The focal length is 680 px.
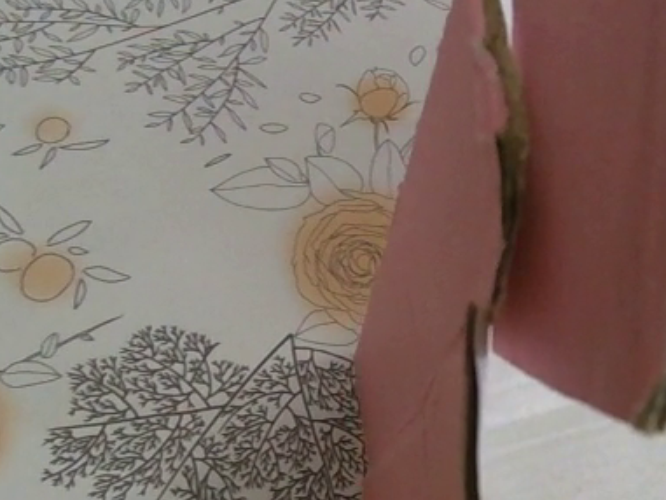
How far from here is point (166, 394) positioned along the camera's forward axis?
0.16 meters

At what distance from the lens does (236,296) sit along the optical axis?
176 millimetres

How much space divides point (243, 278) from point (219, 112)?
0.05m

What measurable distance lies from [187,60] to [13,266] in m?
0.08

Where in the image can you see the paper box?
(593,133)

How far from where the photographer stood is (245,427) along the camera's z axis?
0.531 ft

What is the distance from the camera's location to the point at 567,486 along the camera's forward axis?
15.4 cm

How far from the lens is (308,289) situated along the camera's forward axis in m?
0.18

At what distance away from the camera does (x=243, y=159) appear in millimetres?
194

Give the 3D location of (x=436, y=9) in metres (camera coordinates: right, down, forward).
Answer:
(0.035, -0.080, 0.230)

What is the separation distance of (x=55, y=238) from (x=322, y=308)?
0.07 meters

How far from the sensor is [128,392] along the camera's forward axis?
0.16 m

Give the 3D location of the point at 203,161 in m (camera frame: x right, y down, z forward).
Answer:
(-0.034, -0.024, 0.193)

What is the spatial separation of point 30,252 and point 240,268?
0.05 metres

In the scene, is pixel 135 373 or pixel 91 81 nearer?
pixel 135 373

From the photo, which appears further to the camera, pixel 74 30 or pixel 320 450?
pixel 74 30

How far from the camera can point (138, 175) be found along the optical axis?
18.8cm
